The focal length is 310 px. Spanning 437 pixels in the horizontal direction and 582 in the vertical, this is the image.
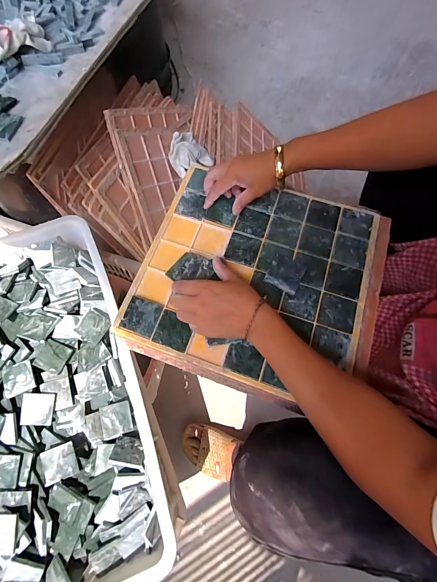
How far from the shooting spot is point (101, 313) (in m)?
0.546

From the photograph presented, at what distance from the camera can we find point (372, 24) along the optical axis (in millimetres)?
1226

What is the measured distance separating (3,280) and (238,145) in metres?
0.592

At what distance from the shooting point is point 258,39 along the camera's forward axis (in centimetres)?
118.9

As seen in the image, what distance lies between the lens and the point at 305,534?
0.952 ft

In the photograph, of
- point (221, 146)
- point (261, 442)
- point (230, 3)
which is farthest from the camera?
point (230, 3)

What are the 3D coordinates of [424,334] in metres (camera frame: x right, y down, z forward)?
(0.266, 0.054, 0.426)

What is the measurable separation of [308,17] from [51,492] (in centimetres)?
173.8

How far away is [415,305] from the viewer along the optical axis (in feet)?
1.614

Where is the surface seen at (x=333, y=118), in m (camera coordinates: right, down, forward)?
(0.390, -0.600, 1.065)

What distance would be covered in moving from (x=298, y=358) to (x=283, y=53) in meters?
1.297

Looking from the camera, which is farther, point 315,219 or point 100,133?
point 100,133

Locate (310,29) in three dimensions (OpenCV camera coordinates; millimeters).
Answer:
(364, -1056, 1214)

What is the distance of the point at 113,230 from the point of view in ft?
1.954

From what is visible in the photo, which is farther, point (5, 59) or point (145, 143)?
point (145, 143)

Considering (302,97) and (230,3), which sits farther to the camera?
(230,3)

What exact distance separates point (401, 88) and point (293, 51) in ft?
1.375

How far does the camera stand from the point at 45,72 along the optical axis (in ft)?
1.461

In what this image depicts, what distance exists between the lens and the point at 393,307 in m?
0.545

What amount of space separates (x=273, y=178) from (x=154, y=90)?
43.7 cm

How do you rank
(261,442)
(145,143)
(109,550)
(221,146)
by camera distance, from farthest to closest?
1. (221,146)
2. (145,143)
3. (109,550)
4. (261,442)

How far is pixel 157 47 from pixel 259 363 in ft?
3.422

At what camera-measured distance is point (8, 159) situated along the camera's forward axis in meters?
0.386
